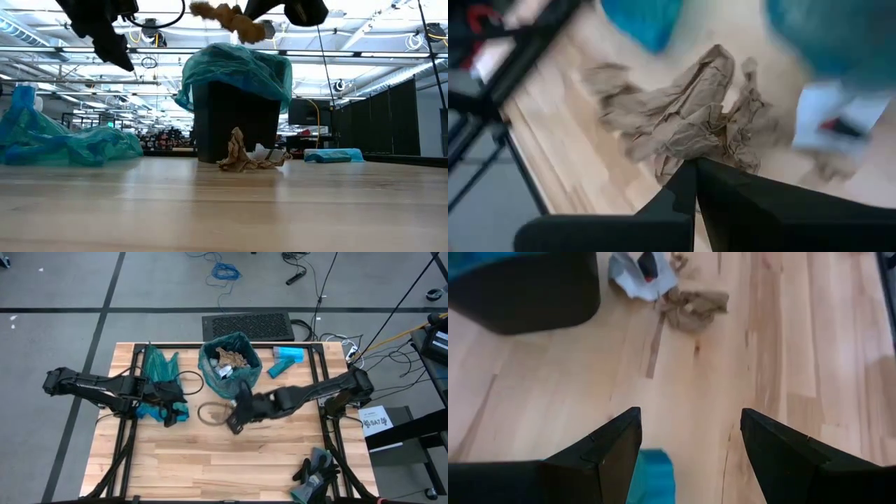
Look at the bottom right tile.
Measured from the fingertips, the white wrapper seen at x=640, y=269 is 27.3 centimeters away.
